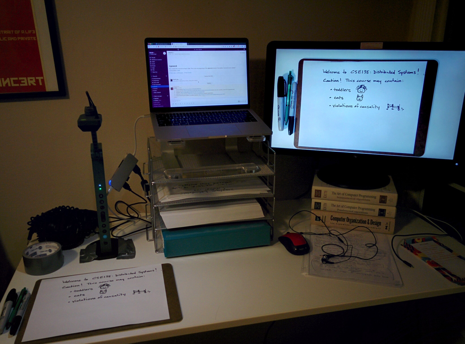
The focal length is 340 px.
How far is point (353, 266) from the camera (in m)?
0.914
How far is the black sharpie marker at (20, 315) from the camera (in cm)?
71.2
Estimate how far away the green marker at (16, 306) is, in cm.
73.2
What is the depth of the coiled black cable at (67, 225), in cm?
97.8
